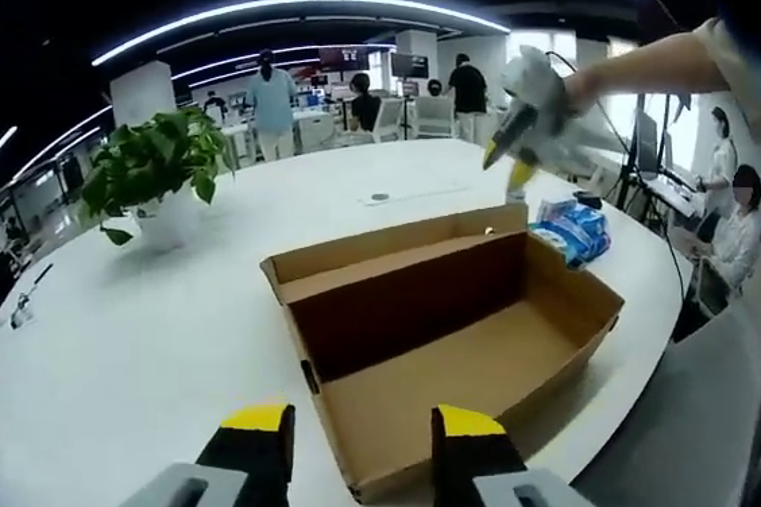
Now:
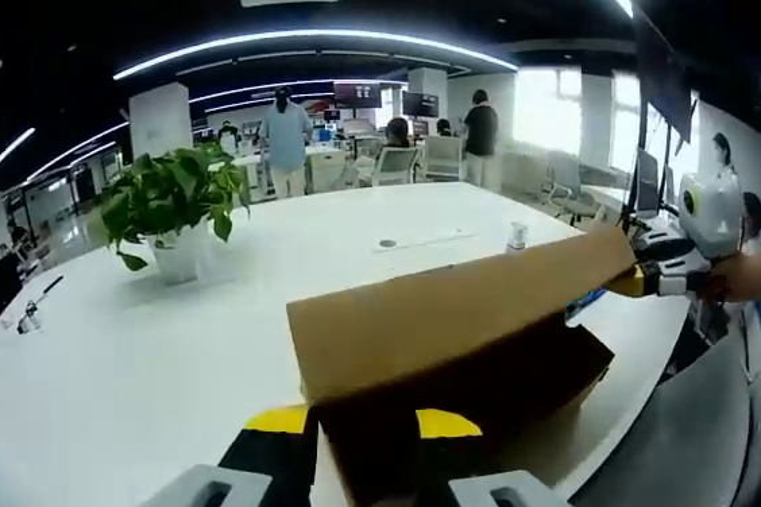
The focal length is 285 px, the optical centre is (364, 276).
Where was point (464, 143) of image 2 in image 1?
[454, 104]
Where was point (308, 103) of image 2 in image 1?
[294, 70]
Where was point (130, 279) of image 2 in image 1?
[118, 255]
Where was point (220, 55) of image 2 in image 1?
[201, 29]
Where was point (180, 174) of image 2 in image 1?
[158, 139]
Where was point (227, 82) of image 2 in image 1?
[209, 56]
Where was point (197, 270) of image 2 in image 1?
[184, 236]
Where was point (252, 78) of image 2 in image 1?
[235, 50]
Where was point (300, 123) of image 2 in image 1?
[286, 89]
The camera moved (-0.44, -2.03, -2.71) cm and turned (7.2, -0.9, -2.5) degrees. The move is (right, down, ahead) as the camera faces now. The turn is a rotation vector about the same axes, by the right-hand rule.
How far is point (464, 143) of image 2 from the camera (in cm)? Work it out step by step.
Match in image 1: (454, 104)
Lens distortion: too large to triangulate
Depth by eye ≈ 304.0 cm
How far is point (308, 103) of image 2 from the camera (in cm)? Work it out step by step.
Match in image 1: (294, 70)
Lens distortion: too large to triangulate
Depth by eye ≈ 555.9 cm
